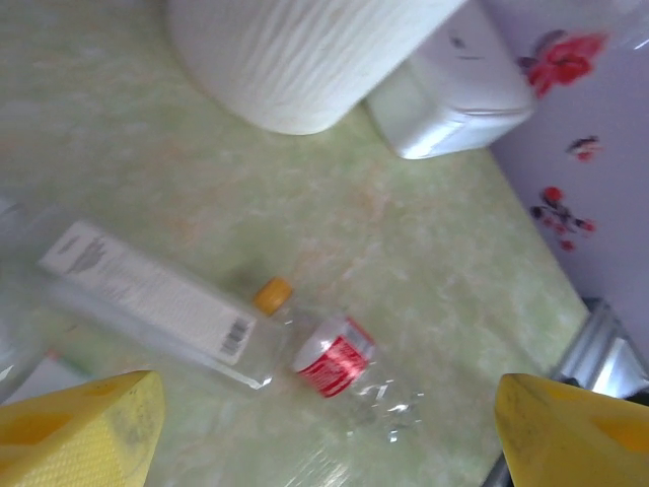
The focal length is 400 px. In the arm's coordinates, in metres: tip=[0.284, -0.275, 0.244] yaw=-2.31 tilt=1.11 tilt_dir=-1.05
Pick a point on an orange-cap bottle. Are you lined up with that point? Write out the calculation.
Orange-cap bottle: at (330, 355)
Where the gripper would land, going straight down: (153, 428)
Gap right in the picture ~ 0.103 m
Gap up in the picture ~ 0.052 m
Picture right, in the arm's axes = (cos(yaw), sin(yaw)) = (cos(-2.31), sin(-2.31)) = (-0.674, -0.739)
Picture up, in the arm's axes = (-sin(yaw), cos(yaw)) = (0.739, -0.674)
Move = gap right * picture right + gap up * picture up = 0.103 * (-0.674, -0.739) + 0.052 * (0.739, -0.674) = (-0.031, -0.111) m
New position = tip + move = (0.284, -0.275) + (-0.031, -0.111) = (0.253, -0.386) m
Length of the move = sqrt((-0.031)**2 + (-0.111)**2) = 0.115 m
Lined up (within 0.02 m)? 0.115 >= 0.02, so no
